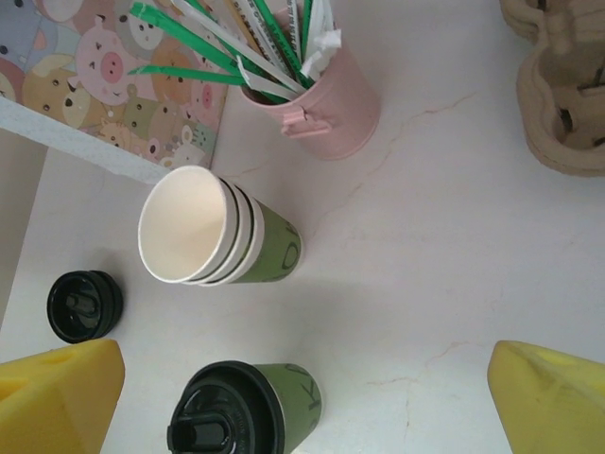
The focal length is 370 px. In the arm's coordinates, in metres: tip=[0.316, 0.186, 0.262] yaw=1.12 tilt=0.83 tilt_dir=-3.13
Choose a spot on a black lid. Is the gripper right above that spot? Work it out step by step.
Black lid: pixel (223, 416)
Going straight down, the gripper lands at: (436, 335)
Gap right in the image ~ -0.123 m
Gap up in the image ~ -0.051 m
Image right, in the arm's axes = (cos(yaw), sin(yaw)) = (cos(1.12), sin(1.12)) = (0.436, 0.900)
Image up, in the arm's axes = (-sin(yaw), cos(yaw)) = (-0.900, 0.436)
Move = gap right * image right + gap up * image up = -0.123 * (0.436, 0.900) + (-0.051) * (-0.900, 0.436) = (-0.008, -0.133) m
New position = tip + move = (0.316, 0.186) + (-0.008, -0.133) = (0.308, 0.053) m
Length of the move = sqrt((-0.008)**2 + (-0.133)**2) = 0.133 m
Lined up (within 0.02 m)? 0.133 >= 0.02, so no
